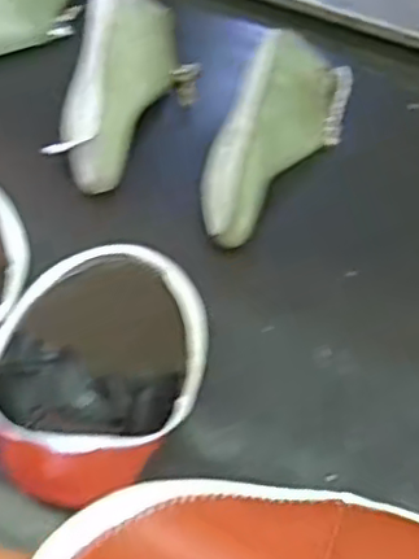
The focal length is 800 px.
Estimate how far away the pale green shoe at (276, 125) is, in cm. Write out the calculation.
Edge pixels: (318, 49), (225, 249)
Real size across the view: about 22.6 cm
Apparent size = sqrt((318 - 225)^2 + (249 - 49)^2) = 221 px
Depth = focal length * real size / apparent size = 800 * 22.6 / 221 = 81.8 cm
